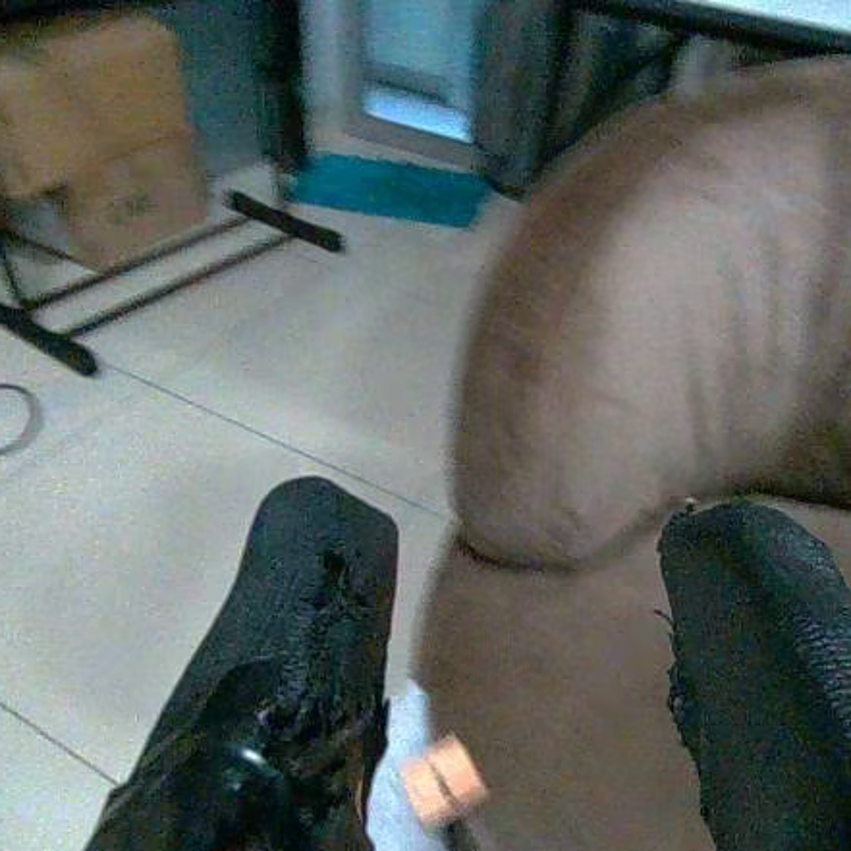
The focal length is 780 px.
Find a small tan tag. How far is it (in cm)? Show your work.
Position in the image: (444, 780)
Endpoints: (424, 752), (461, 818)
Apparent span = sqrt((461 - 424)**2 + (818 - 752)**2) = 76 px
True span ~ 5.0 cm
Depth = focal length * true span / apparent span = 780 * 5.0 / 76 = 51.3 cm
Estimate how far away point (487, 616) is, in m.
0.614
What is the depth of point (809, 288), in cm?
64.1
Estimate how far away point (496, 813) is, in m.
0.504
